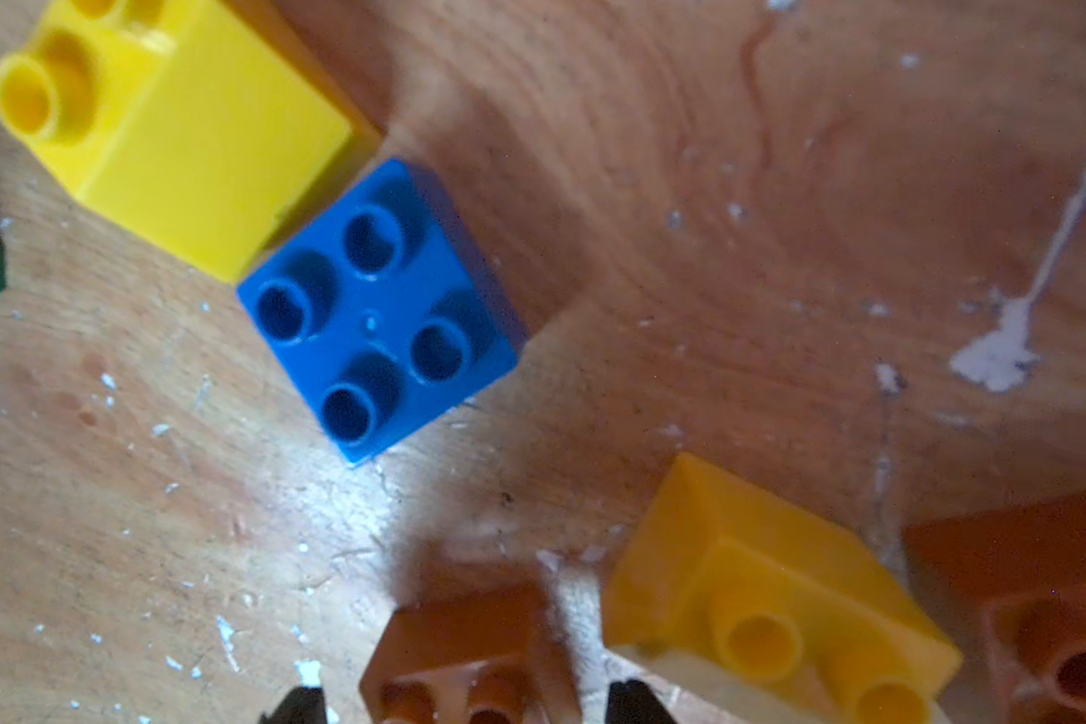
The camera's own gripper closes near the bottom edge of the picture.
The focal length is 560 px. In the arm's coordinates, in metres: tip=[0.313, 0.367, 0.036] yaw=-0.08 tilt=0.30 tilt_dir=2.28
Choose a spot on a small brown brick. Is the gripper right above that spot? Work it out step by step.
Small brown brick: pixel (477, 713)
Spot straight below the gripper: (469, 714)
Error right in the picture ~ 0.001 m
Error up in the picture ~ 0.002 m
Picture right, in the arm's axes = (cos(yaw), sin(yaw)) = (cos(-0.08), sin(-0.08)) = (0.997, -0.080)
Picture up, in the arm's axes = (-sin(yaw), cos(yaw)) = (0.080, 0.997)
Move = error right * picture right + error up * picture up = 0.001 * (0.997, -0.080) + 0.002 * (0.080, 0.997) = (0.001, 0.002) m
Goal = tip + move = (0.313, 0.367) + (0.001, 0.002) = (0.314, 0.369) m
Length of the move = sqrt(0.001**2 + 0.002**2) = 0.002 m
Lined up (within 0.02 m)? 0.002 < 0.02, so yes
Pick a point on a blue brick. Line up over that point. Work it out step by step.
Blue brick: pixel (380, 312)
Spot straight below the gripper: (469, 714)
Error right in the picture ~ -0.013 m
Error up in the picture ~ 0.064 m
Picture right, in the arm's axes = (cos(yaw), sin(yaw)) = (cos(-0.08), sin(-0.08)) = (0.997, -0.080)
Picture up, in the arm's axes = (-sin(yaw), cos(yaw)) = (0.080, 0.997)
Move = error right * picture right + error up * picture up = -0.013 * (0.997, -0.080) + 0.064 * (0.080, 0.997) = (-0.008, 0.065) m
Goal = tip + move = (0.313, 0.367) + (-0.008, 0.065) = (0.305, 0.432) m
Length of the move = sqrt((-0.008)**2 + 0.065**2) = 0.065 m
Already lined up (within 0.02 m)? 0.065 >= 0.02, so no
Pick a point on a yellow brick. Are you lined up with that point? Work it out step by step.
Yellow brick: pixel (170, 99)
Spot straight below the gripper: (469, 714)
Error right in the picture ~ -0.039 m
Error up in the picture ~ 0.089 m
Picture right, in the arm's axes = (cos(yaw), sin(yaw)) = (cos(-0.08), sin(-0.08)) = (0.997, -0.080)
Picture up, in the arm's axes = (-sin(yaw), cos(yaw)) = (0.080, 0.997)
Move = error right * picture right + error up * picture up = -0.039 * (0.997, -0.080) + 0.089 * (0.080, 0.997) = (-0.032, 0.092) m
Goal = tip + move = (0.313, 0.367) + (-0.032, 0.092) = (0.281, 0.459) m
Length of the move = sqrt((-0.032)**2 + 0.092**2) = 0.097 m
Lined up (within 0.02 m)? 0.097 >= 0.02, so no
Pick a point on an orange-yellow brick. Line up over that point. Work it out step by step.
Orange-yellow brick: pixel (773, 627)
Spot straight below the gripper: (469, 714)
Error right in the picture ~ 0.040 m
Error up in the picture ~ 0.030 m
Picture right, in the arm's axes = (cos(yaw), sin(yaw)) = (cos(-0.08), sin(-0.08)) = (0.997, -0.080)
Picture up, in the arm's axes = (-sin(yaw), cos(yaw)) = (0.080, 0.997)
Move = error right * picture right + error up * picture up = 0.040 * (0.997, -0.080) + 0.030 * (0.080, 0.997) = (0.042, 0.027) m
Goal = tip + move = (0.313, 0.367) + (0.042, 0.027) = (0.355, 0.394) m
Length of the move = sqrt(0.042**2 + 0.027**2) = 0.050 m
Already lined up (within 0.02 m)? 0.050 >= 0.02, so no
